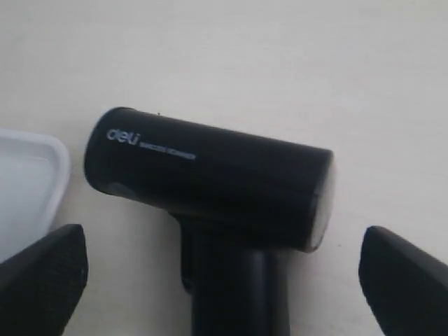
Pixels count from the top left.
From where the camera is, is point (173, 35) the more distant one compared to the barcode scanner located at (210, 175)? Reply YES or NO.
YES.
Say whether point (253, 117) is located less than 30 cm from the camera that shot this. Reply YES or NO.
YES.
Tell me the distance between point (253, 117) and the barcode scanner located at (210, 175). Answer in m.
Estimated: 0.084 m.
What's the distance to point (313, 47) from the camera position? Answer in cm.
I'd estimate 21.5 cm.
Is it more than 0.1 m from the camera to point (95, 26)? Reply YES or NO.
YES.
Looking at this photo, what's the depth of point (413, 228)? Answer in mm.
It's roughly 160 mm from the lens.
